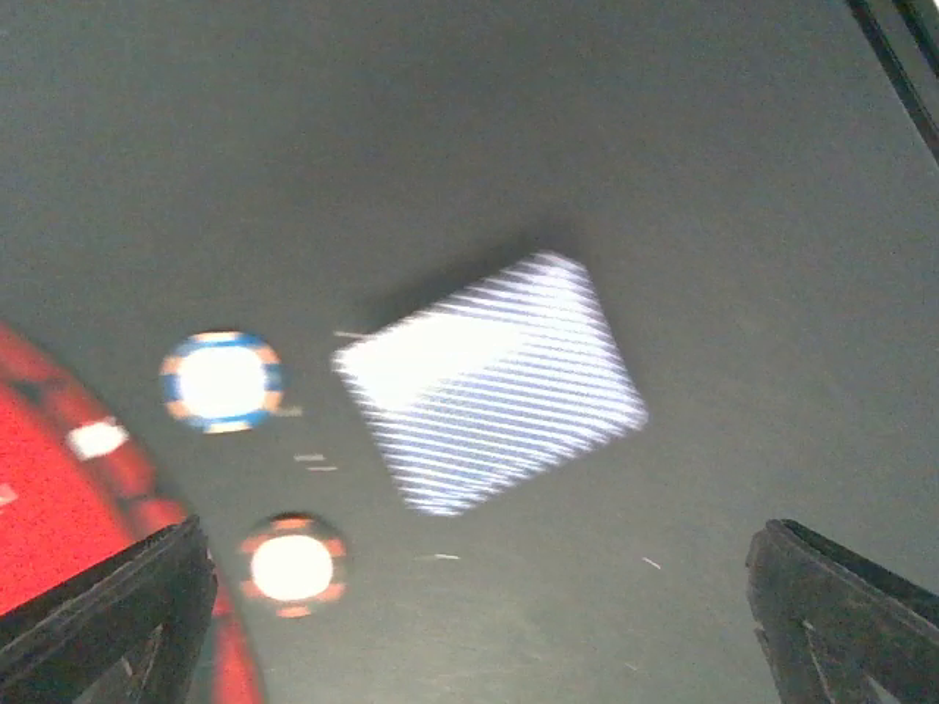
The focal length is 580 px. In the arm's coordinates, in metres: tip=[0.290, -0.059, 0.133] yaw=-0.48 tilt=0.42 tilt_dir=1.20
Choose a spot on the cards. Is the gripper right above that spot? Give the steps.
Cards: pixel (492, 385)
Going straight down, the gripper lands at: (493, 432)
Gap right in the image ≈ -0.001 m
Gap up in the image ≈ 0.019 m
Image right, in the arm's axes = (cos(yaw), sin(yaw)) = (cos(-0.48), sin(-0.48)) = (0.887, -0.462)
Image up, in the arm's axes = (-sin(yaw), cos(yaw)) = (0.462, 0.887)
Move = gap right × image right + gap up × image up = -0.001 × (0.887, -0.462) + 0.019 × (0.462, 0.887) = (0.008, 0.017) m
New position = tip + move = (0.290, -0.059) + (0.008, 0.017) = (0.298, -0.042) m
Distance to move = √(0.008² + 0.017²) = 0.019 m
Lined up (within 0.02 m)? 0.019 < 0.02, so yes
